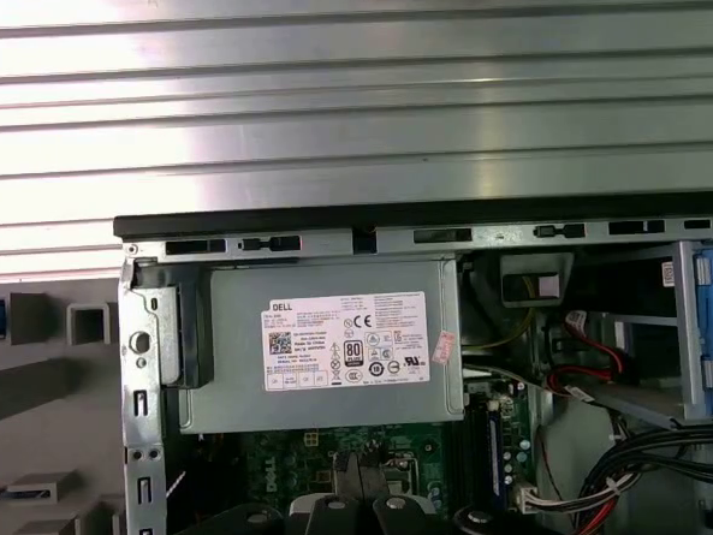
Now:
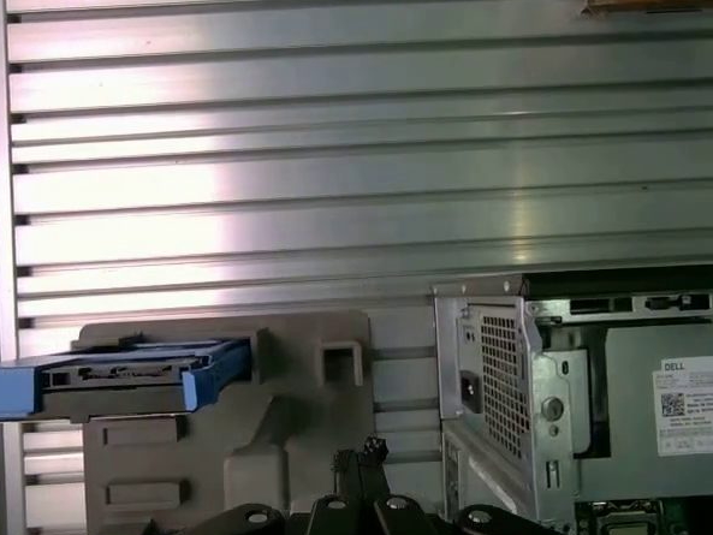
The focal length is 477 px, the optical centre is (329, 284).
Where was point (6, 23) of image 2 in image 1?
out of view
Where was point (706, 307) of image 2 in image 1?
[297, 248]
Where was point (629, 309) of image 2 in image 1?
[222, 250]
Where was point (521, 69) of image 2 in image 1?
[297, 44]
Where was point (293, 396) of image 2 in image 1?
[70, 357]
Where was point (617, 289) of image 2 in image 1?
[208, 230]
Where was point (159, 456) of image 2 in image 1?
out of view
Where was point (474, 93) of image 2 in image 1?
[251, 67]
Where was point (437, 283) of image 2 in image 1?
hidden
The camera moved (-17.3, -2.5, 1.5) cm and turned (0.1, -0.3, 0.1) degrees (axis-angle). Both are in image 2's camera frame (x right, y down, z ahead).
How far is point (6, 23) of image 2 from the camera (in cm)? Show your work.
In image 1: out of view, so can't triangulate
Depth by eye ~ 36.7 cm
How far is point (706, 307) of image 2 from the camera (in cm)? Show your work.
In image 1: (297, 248)
Lens distortion: small
Without the rotation = (297, 248) rotated by (-0.1, 0.3, -0.1) degrees = (299, 249)
Disparity in x = 299 - 706 = -407 px
Pixels from centre = 299 - 329 = -30 px
Depth = (focal length * move right - pixels from centre * move ahead) / disparity = (477 * (-17.3) - (-30) * 1.5) / (-407) = (-8252.1 - (-45)) / (-407) = -8207.1 / (-407) = 20.2 cm
